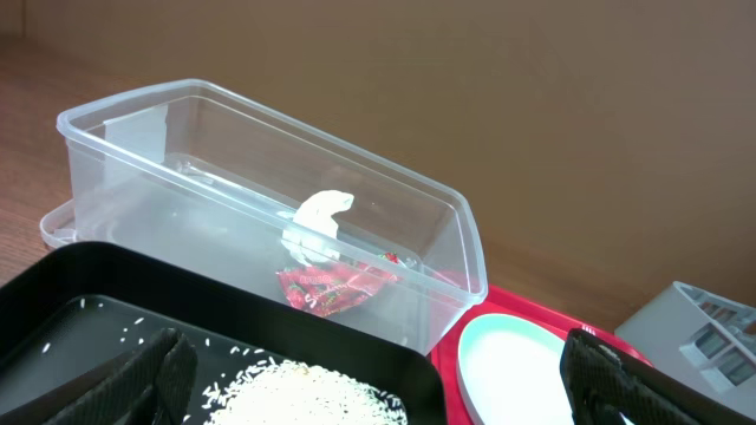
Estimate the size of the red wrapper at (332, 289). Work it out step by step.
Real span ≈ 7.3 cm
Edge pixels: (284, 294), (382, 285)
Apparent span = √((382 − 284)² + (294 − 285)²) = 98 px
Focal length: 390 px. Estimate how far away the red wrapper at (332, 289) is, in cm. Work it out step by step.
Depth = focal length × real span ÷ apparent span = 390 × 7.3 ÷ 98 = 29.1 cm
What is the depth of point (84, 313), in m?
0.250
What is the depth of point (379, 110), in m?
0.571
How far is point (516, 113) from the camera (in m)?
0.558
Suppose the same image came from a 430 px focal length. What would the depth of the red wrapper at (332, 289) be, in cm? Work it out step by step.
Depth = focal length × real span ÷ apparent span = 430 × 7.3 ÷ 98 = 32.0 cm
